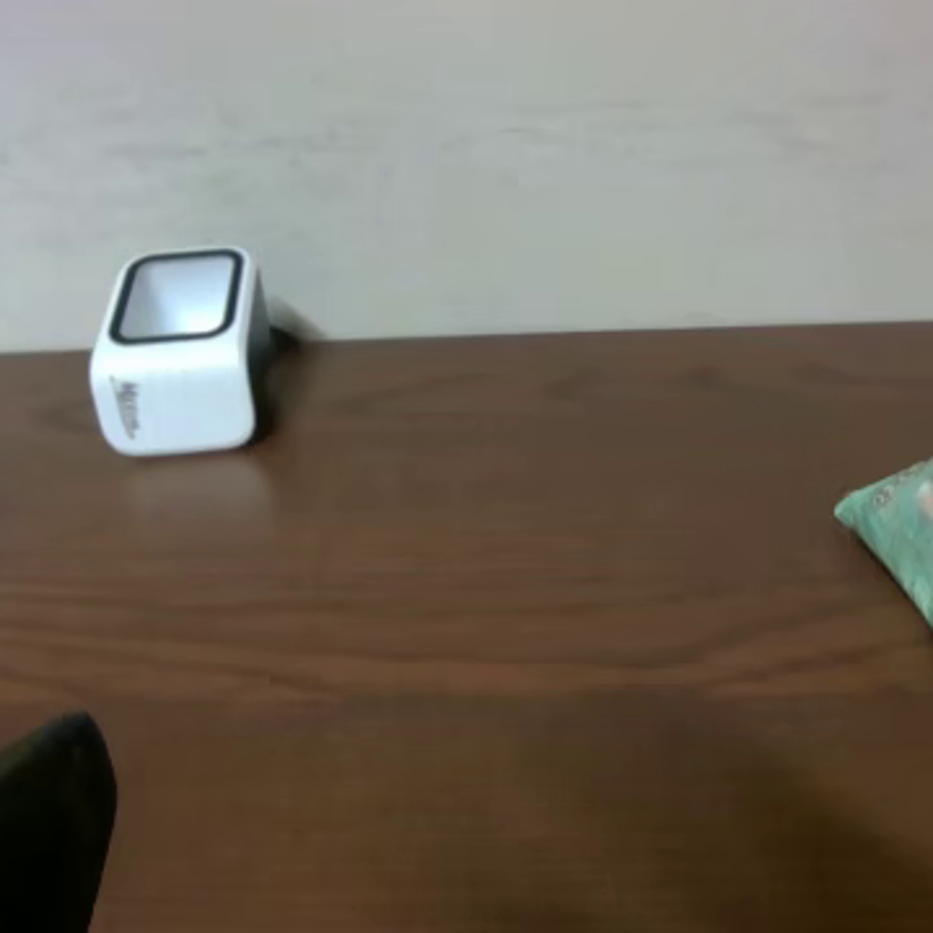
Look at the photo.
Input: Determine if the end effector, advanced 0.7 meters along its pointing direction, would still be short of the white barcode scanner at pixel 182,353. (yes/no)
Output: No.
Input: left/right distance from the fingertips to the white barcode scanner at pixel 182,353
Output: Left by 0.185 meters.
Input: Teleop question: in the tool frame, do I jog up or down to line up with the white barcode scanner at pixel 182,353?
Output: Down.
